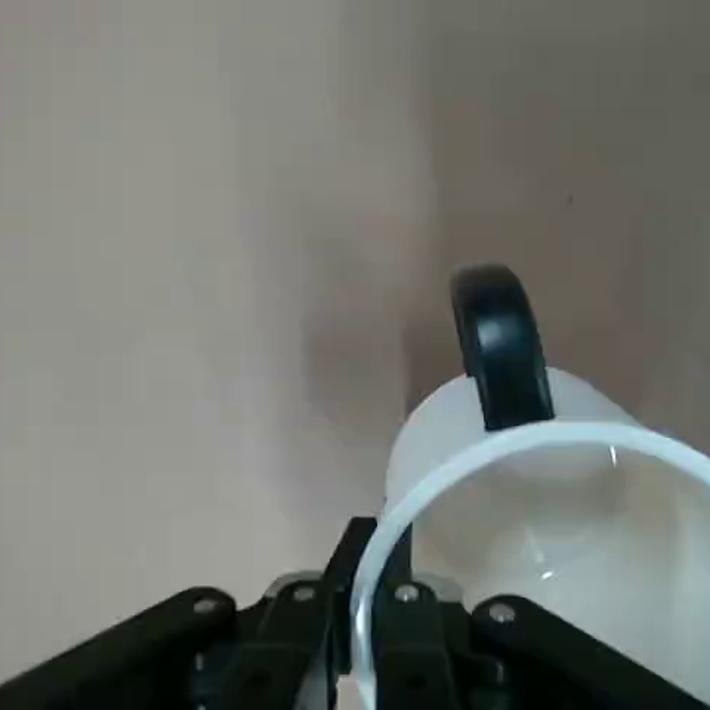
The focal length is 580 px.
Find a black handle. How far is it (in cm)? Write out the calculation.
Location: (500, 348)
Edges: (482, 266), (518, 425)
Span in the image = √((518 − 482)² + (425 − 266)²) = 163 px
Actual span ≈ 3.5 cm
Depth = focal length × actual span / span in the image = 580 × 3.5 / 163 = 12.5 cm
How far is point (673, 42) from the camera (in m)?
0.203
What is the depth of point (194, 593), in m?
0.108
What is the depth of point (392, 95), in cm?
21.1
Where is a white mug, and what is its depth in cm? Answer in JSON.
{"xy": [599, 548], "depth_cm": 18.4}
